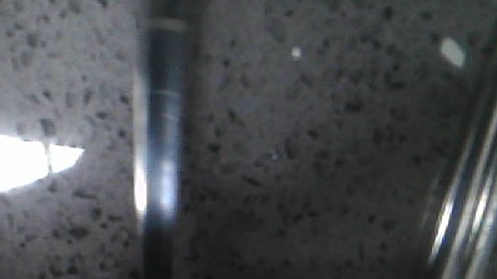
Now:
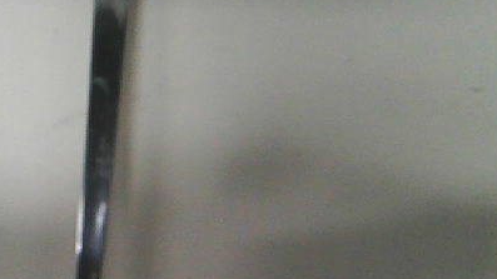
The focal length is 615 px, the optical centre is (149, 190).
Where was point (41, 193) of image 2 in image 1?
out of view
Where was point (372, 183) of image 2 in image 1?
out of view
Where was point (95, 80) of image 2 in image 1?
out of view
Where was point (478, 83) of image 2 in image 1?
out of view
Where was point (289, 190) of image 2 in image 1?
out of view
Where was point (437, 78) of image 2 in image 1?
out of view
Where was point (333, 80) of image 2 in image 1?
out of view
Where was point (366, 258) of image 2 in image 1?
out of view
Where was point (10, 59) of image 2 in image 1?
out of view
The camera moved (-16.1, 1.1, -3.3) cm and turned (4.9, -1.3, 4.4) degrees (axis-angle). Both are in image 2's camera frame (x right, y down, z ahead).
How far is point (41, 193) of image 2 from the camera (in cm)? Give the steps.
Same point in image 1: out of view, so can't triangulate
Estimated depth ≈ 14.8 cm
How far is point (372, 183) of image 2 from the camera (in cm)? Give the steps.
Same point in image 1: out of view, so can't triangulate
Estimated depth ≈ 14.8 cm
